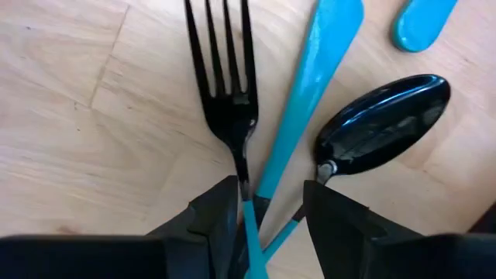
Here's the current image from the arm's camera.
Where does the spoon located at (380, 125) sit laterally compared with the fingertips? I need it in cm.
I'd say 4.8 centimeters right.
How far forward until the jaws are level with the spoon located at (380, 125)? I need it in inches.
Approximately 0.5 inches.
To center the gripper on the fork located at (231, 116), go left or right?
Left!
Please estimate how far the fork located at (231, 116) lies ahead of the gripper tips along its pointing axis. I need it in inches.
Roughly 0.7 inches ahead of the tips.
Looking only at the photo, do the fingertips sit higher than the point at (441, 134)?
No.
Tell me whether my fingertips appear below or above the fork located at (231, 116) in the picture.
The fingertips appear below the fork located at (231, 116) in the picture.
